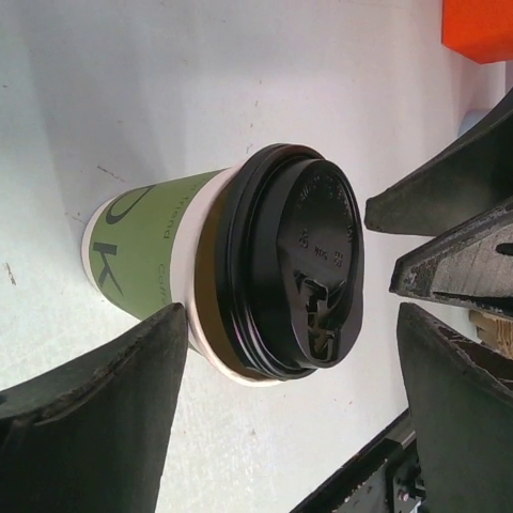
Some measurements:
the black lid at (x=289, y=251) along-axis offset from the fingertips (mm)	15
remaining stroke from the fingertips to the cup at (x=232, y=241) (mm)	12
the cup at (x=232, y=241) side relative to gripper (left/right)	left
